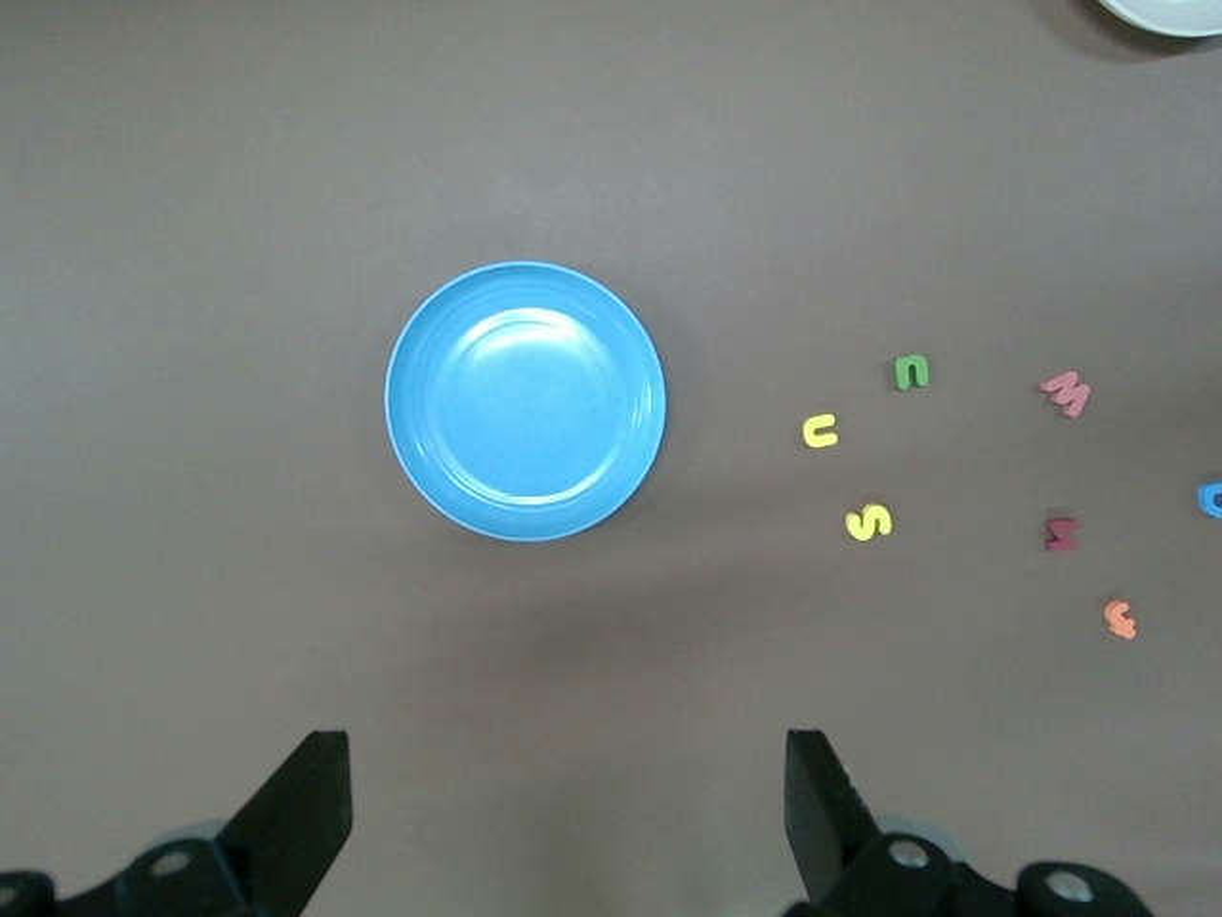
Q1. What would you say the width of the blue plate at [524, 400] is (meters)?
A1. 0.200

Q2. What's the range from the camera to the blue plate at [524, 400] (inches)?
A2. 21.2

